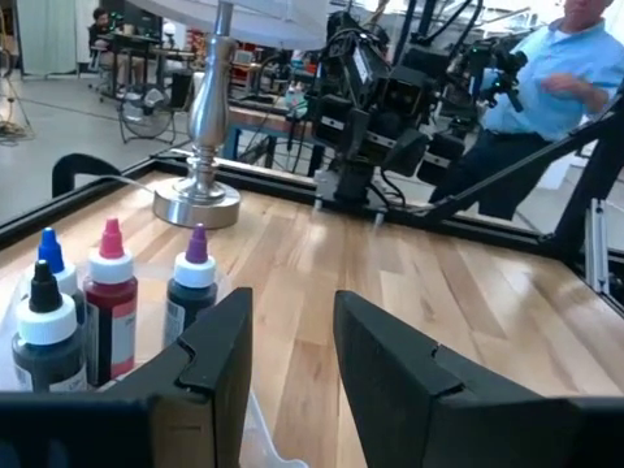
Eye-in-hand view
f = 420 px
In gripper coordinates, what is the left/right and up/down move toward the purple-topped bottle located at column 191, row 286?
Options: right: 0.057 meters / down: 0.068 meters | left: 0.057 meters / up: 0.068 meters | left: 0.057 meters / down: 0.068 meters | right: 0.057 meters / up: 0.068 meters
left: 0.057 meters / down: 0.068 meters
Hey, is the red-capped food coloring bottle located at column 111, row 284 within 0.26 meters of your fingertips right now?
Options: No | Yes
Yes
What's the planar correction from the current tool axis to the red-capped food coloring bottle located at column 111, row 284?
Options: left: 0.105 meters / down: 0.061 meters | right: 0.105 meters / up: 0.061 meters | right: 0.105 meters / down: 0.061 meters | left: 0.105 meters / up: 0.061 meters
left: 0.105 meters / down: 0.061 meters
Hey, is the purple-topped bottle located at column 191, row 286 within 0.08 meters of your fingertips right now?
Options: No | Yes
No
